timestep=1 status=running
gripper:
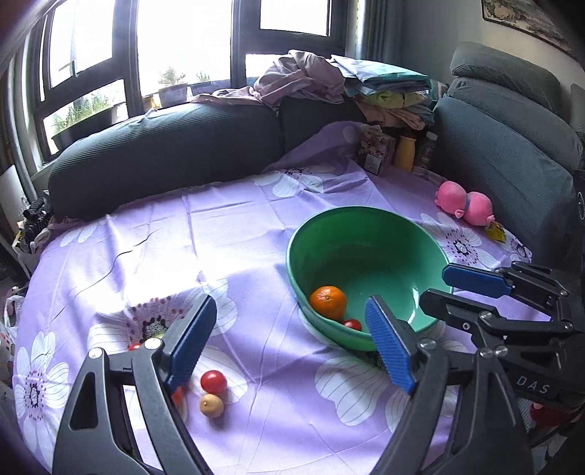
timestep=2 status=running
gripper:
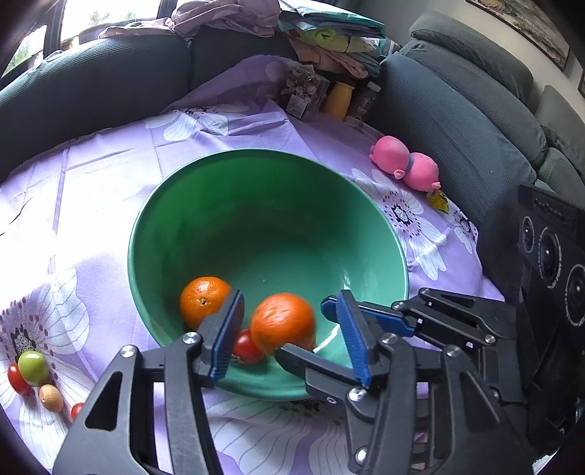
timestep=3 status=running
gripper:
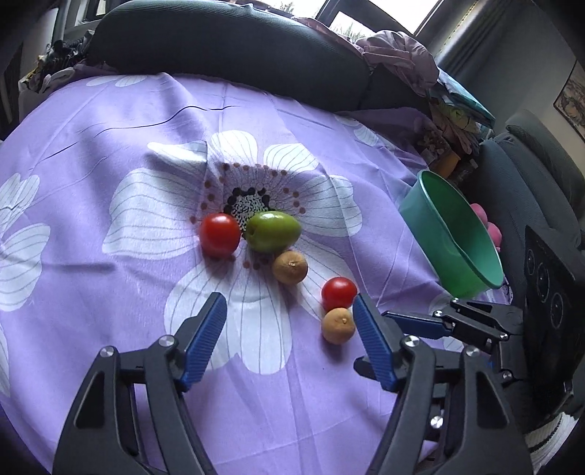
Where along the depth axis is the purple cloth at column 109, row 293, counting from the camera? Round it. around 0.09 m
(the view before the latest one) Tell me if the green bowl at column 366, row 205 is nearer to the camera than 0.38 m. yes
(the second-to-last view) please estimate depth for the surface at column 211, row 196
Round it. around 0.20 m
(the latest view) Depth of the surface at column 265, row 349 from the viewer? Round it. around 0.13 m
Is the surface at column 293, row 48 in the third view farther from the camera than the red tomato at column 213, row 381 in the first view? yes
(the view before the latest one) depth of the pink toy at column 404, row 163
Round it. around 0.42 m
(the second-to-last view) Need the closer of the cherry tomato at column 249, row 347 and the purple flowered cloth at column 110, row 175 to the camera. the cherry tomato
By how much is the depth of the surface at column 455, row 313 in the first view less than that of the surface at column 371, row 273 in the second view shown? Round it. 0.10 m
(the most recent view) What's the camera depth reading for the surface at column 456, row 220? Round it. around 0.32 m
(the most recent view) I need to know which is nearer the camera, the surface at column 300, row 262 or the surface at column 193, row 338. the surface at column 193, row 338
